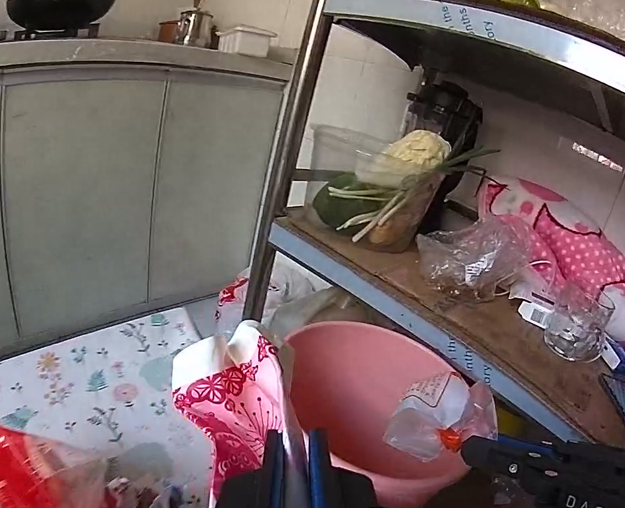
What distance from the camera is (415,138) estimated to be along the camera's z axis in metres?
0.60

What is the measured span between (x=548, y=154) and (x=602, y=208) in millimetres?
148

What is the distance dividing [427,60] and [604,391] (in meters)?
0.71

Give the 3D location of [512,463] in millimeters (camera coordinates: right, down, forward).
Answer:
(110, 106, 180)

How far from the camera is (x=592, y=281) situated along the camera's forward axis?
570 millimetres

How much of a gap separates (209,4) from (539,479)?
1.66 meters

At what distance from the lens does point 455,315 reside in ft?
1.61

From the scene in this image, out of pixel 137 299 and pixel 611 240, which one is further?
pixel 137 299

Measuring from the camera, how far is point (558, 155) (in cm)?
69.2

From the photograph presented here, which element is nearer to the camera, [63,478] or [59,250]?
[63,478]

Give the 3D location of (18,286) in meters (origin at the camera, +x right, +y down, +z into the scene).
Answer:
(-0.696, 0.041, 0.798)

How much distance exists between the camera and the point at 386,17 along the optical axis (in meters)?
0.48

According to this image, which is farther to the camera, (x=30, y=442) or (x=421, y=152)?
(x=421, y=152)

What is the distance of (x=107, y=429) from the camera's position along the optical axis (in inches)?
10.35

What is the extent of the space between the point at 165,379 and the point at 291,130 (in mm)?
433

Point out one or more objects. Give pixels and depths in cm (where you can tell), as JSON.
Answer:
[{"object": "metal rack", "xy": [467, 313], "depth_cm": 50.5}, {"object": "glass", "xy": [576, 325]}, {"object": "pink-patterned carton", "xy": [233, 399], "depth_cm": 13.4}]

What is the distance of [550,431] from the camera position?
40.0 centimetres

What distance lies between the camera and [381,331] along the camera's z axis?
0.47 m
